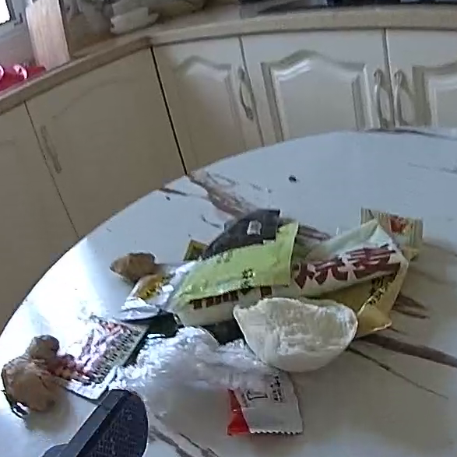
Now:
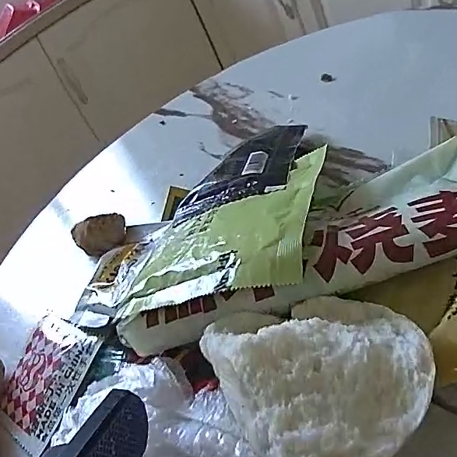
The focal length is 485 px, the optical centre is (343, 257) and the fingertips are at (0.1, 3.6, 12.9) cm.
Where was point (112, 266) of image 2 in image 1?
[149, 286]
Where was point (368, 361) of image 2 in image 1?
[324, 317]
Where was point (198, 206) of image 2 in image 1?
[220, 249]
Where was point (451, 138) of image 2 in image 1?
[372, 220]
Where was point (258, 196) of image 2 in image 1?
[259, 245]
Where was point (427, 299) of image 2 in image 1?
[354, 300]
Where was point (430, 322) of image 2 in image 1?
[356, 308]
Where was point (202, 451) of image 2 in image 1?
[235, 362]
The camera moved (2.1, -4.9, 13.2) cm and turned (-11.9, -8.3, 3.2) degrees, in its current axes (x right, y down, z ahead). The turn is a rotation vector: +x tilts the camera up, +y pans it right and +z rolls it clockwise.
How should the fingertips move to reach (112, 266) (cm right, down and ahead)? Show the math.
Same point in image 1: (149, 286)
Lens distortion: significant, but it mostly cancels in the depth
Without the rotation = (149, 286) rotated by (11.9, 8.3, -3.2) degrees = (225, 194)
Parallax in x = 225 - 112 = 113 px
Pixels from centre = 225 - 343 = -118 px
Depth = (focal length * move right - pixels from centre * move ahead) / parallax = (485 * 2.1 - (-118) * 13.2) / 113 = (1018.5 - (-1557.6)) / 113 = 2576.1 / 113 = 22.8 cm
Right of the camera: about -11.8 cm
Down from the camera: about 0.5 cm
Offset = (right, down, depth) - fingertips = (-11.8, 0.5, 22.8) - (0.1, 3.6, 12.9) = (-11.9, -3.1, 9.9) cm
Between the fingers? no
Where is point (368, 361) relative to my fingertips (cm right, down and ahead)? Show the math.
Same point in image 1: (324, 317)
Lens distortion: small
Without the rotation = (324, 317) rotated by (11.9, 8.3, -3.2) degrees = (395, 215)
Parallax in y = 215 - 361 = -146 px
Pixels from centre = 215 - 257 = -42 px
Depth = (focal length * move down - pixels from centre * move ahead) / parallax = (485 * (-4.9) - (-42) * 13.2) / (-146) = (-2376.5 - (-554.4)) / (-146) = -1822.1 / (-146) = 12.5 cm
Right of the camera = (x - centre x) * depth / focal length = (368 - 343) * 12.5 / 485 = 0.6 cm
Down from the camera = (y - centre y) * depth / focal length = (361 - 257) * 12.5 / 485 = 2.7 cm
Offset = (right, down, depth) - fingertips = (0.6, 2.7, 12.5) - (0.1, 3.6, 12.9) = (0.5, -0.9, -0.4) cm
Between the fingers? yes
